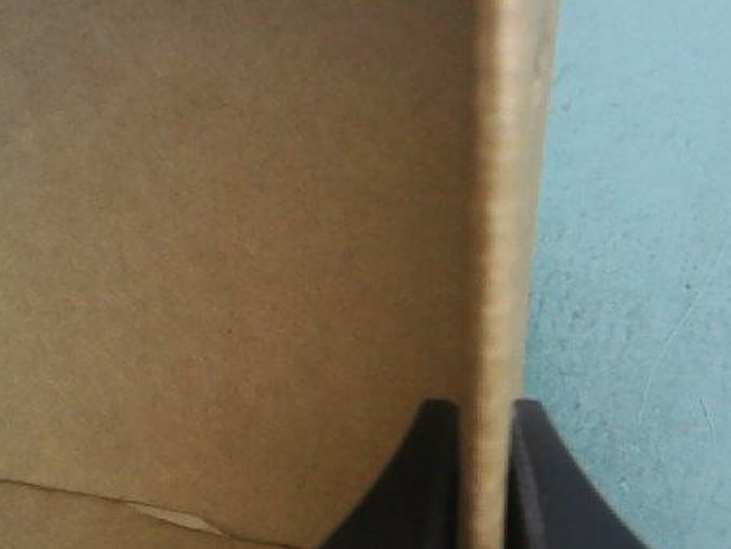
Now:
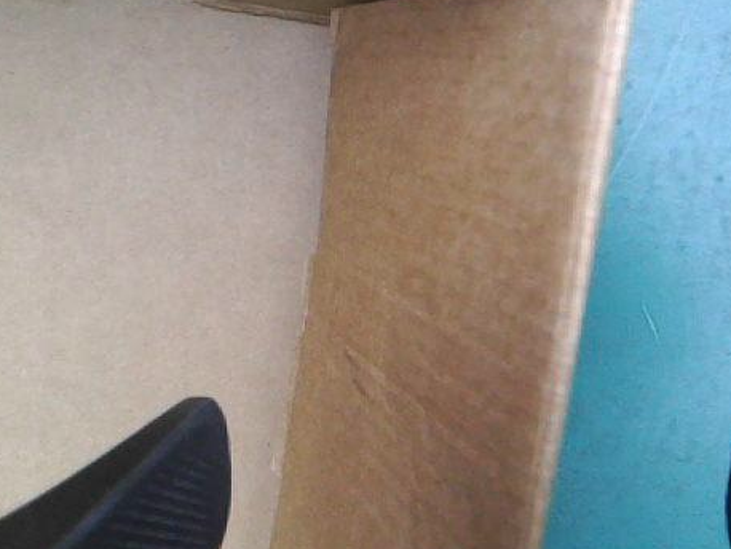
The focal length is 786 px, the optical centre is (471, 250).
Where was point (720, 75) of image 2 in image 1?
out of view
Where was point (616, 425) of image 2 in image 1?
[682, 479]
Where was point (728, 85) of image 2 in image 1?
out of view
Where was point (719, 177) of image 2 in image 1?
out of view
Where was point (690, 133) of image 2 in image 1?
out of view
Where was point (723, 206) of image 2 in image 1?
out of view
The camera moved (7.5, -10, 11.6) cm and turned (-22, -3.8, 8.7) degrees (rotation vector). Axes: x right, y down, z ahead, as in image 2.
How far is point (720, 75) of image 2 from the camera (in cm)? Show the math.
Same point in image 1: out of view, so can't triangulate
Depth by eye ≈ 20.9 cm
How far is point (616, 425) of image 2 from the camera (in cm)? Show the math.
Same point in image 1: (682, 479)
Lens distortion: small
Without the rotation = (682, 479) rotated by (22, 3.8, -8.7) degrees = (742, 135)
Parallax in y = 135 - 425 = -290 px
Pixels from centre = 135 - 250 = -115 px
Depth = (focal length * move down - pixels from centre * move ahead) / parallax = (786 * (-10) - (-115) * 11.6) / (-290) = (-7860 - (-1334)) / (-290) = -6526 / (-290) = 22.5 cm
